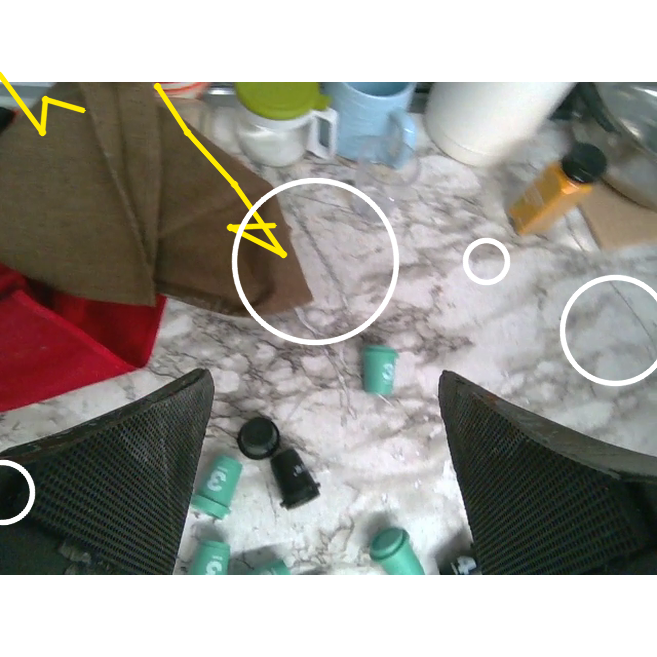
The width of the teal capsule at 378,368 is 29mm.
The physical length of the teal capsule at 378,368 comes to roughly 45mm.
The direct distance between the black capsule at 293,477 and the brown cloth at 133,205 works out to 260mm.
